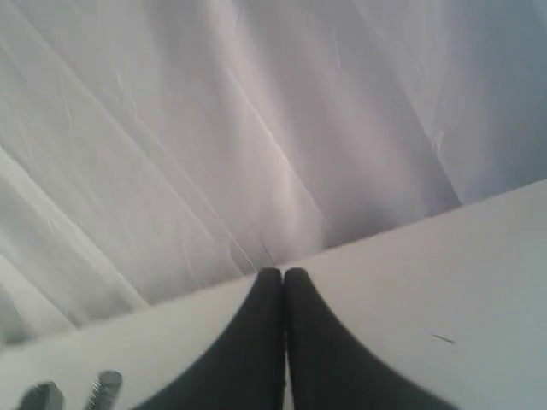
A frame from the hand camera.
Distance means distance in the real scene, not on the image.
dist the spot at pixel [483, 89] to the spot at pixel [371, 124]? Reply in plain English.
17.8 centimetres or so.

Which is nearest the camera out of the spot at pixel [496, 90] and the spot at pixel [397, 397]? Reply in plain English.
It looks like the spot at pixel [397, 397] is nearer.

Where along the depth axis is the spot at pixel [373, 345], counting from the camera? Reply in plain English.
55.0 centimetres, roughly.

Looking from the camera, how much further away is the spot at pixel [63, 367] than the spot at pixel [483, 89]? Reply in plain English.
Approximately 16.7 centimetres.

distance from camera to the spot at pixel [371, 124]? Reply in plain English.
I'd estimate 73.4 centimetres.

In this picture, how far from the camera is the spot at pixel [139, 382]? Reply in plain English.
69.0 centimetres from the camera.

